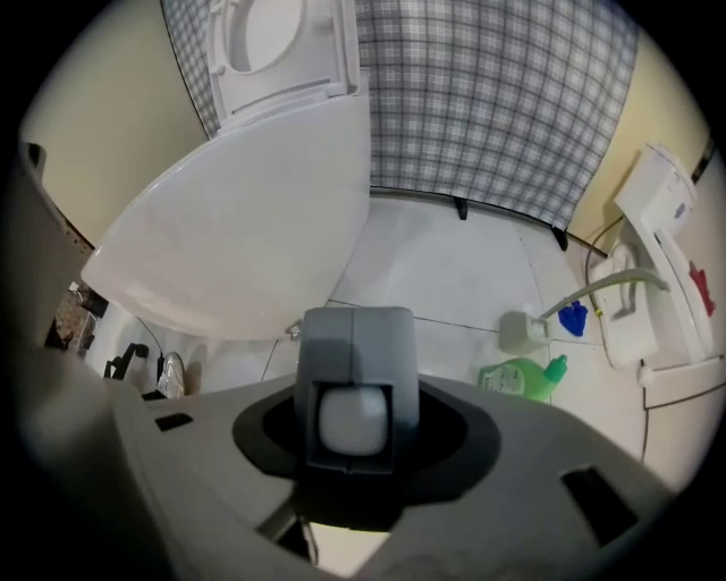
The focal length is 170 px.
Point <492, 277> has a depth from the camera of 19.0 in.
The estimated depth of point <213, 371> from the camera is 15.1 in.
The distance between the lens and point <478, 201> is 23.8 in.
